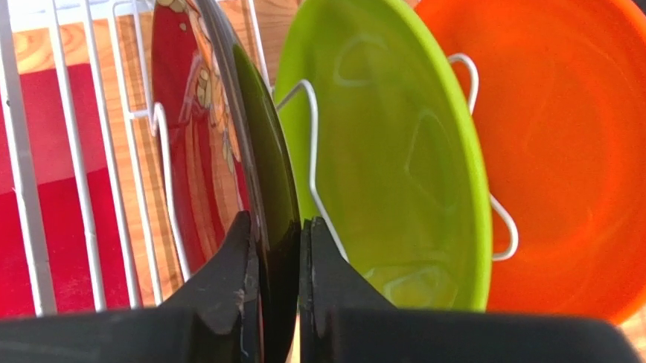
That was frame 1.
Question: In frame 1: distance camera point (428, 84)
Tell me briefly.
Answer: The depth is 13.3 cm.

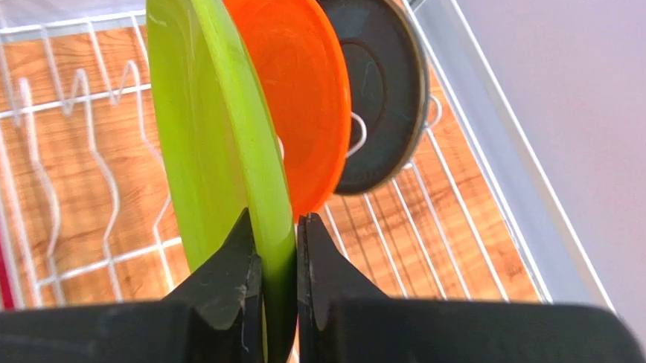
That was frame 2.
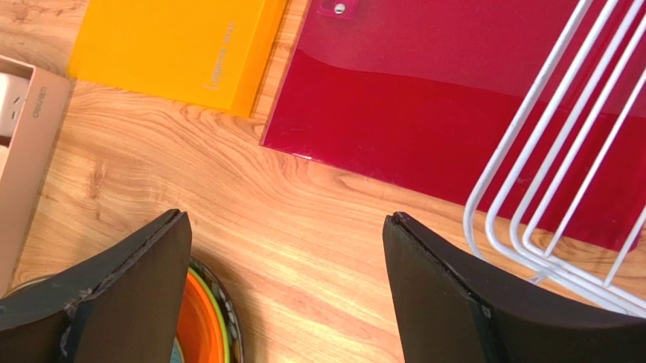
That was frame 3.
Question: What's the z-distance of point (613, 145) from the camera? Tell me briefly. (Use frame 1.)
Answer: Estimated at 15.5 cm.

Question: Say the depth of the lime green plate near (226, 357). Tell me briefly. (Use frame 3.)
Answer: 31.8 cm.

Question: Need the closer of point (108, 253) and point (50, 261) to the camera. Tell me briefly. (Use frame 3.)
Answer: I'd say point (108, 253).

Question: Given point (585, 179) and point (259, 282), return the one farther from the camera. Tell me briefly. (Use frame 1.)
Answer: That would be point (585, 179).

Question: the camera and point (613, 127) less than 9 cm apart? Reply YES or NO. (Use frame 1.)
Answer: NO

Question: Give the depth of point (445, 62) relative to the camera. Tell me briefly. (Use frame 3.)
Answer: 31.8 cm or so.

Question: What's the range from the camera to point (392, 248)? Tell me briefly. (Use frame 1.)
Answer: 16.8 cm from the camera.

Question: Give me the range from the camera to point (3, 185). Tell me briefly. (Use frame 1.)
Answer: Approximately 22.5 cm.

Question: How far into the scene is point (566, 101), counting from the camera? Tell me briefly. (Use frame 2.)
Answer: Estimated at 41.3 cm.

